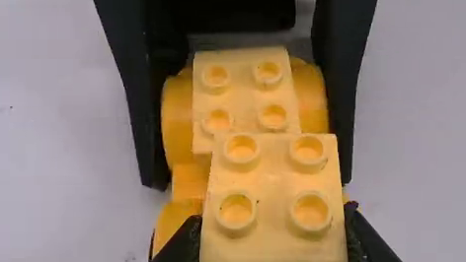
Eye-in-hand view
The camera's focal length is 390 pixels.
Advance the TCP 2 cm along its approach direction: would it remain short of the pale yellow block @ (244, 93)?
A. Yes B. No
A

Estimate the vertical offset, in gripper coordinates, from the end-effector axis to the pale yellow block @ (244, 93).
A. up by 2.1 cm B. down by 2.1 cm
A

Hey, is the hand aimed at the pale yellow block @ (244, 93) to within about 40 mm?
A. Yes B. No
A

